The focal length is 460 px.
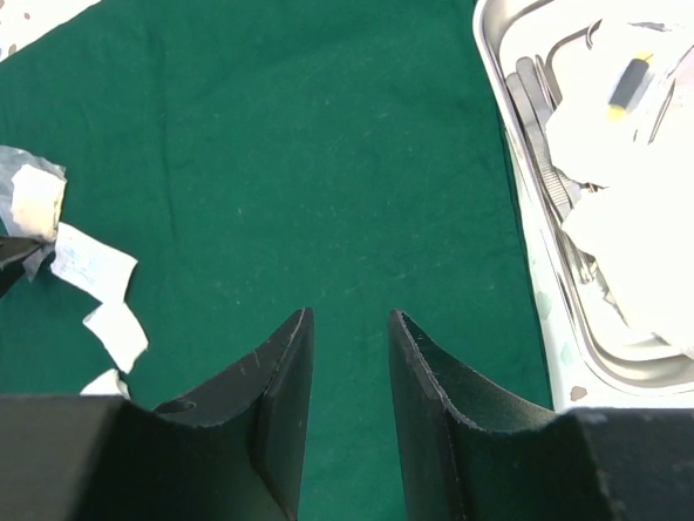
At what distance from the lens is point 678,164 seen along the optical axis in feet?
0.80

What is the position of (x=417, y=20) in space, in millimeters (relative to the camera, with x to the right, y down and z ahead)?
(49, -165, 317)

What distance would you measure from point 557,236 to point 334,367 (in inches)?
7.17

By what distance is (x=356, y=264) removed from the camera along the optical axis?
337 millimetres

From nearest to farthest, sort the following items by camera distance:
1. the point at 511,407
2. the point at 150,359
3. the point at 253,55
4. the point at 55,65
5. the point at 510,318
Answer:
the point at 511,407
the point at 510,318
the point at 253,55
the point at 150,359
the point at 55,65

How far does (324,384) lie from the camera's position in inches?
13.68

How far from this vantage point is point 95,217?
45.7 centimetres

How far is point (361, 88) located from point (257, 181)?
110 mm

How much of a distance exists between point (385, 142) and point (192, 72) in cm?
19.6

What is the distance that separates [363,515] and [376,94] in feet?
0.99

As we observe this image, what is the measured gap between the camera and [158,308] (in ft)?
1.38

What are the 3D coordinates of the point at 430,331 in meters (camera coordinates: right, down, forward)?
(0.057, 0.048, 0.312)

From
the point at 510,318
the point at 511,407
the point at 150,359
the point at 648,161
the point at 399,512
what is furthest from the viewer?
the point at 150,359

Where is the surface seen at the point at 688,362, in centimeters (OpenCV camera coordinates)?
(18.8, 5.6, 24.7)

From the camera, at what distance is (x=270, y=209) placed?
14.57 inches

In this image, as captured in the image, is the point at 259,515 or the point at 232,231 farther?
the point at 232,231

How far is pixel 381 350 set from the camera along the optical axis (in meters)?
0.33

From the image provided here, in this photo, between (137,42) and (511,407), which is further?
(137,42)

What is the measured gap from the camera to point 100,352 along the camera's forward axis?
1.489 ft

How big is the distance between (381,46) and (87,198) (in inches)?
12.89

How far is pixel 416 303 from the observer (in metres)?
0.32

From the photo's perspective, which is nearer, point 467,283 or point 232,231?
point 467,283

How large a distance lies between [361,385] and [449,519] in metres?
0.27
